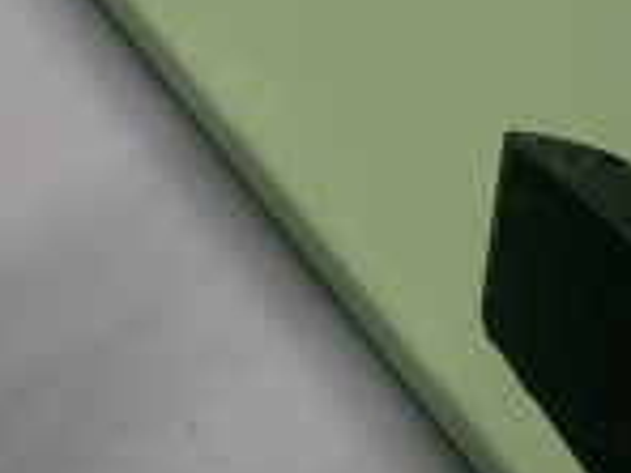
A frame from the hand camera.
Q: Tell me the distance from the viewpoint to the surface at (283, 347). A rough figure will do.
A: 16 centimeters
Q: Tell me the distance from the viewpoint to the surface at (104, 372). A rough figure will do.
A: 15 centimeters
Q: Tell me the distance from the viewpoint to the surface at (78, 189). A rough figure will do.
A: 16 centimeters
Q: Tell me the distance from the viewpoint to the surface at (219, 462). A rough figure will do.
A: 15 centimeters
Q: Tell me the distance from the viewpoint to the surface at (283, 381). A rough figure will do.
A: 16 centimeters
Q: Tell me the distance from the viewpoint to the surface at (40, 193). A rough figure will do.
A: 16 centimeters
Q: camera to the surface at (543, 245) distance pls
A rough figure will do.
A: 10 centimeters
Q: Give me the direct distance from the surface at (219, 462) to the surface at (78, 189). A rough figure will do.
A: 5 centimeters
